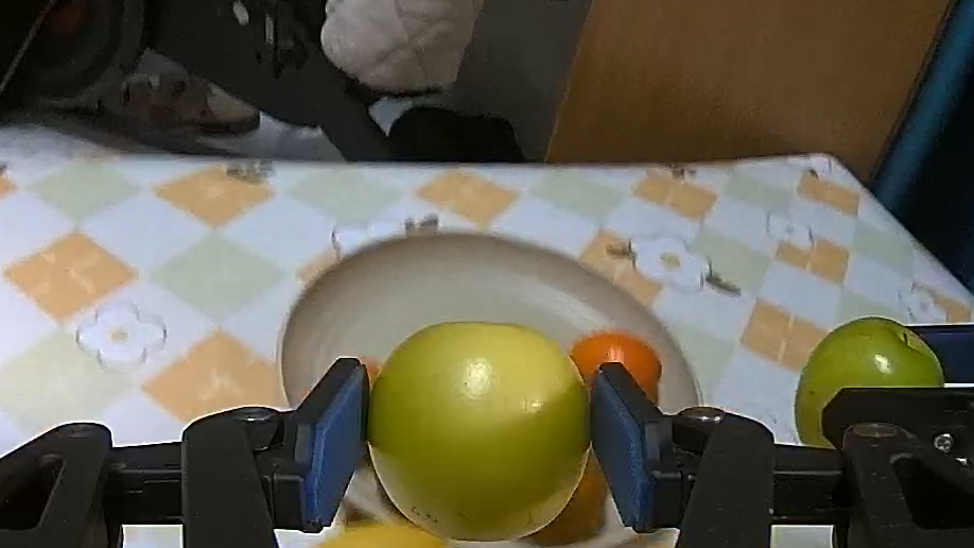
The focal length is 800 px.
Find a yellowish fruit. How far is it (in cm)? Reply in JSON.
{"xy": [479, 413], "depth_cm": 14.3}
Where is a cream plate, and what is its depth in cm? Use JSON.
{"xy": [389, 289], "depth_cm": 39.9}
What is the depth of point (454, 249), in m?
0.421
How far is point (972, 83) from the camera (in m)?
0.606
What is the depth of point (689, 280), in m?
0.479
